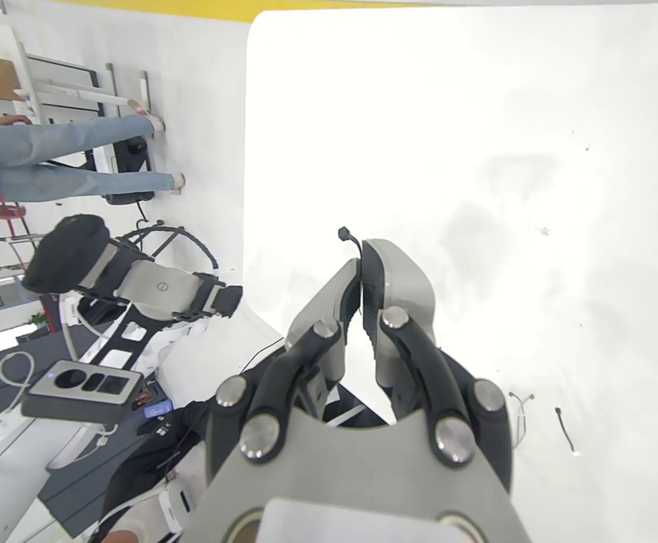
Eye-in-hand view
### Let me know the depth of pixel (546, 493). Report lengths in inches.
12.6

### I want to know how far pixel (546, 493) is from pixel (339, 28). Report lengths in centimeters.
66.9

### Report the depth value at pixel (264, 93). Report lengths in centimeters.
43.8

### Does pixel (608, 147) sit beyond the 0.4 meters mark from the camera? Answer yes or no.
no

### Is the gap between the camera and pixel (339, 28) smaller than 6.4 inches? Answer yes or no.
no

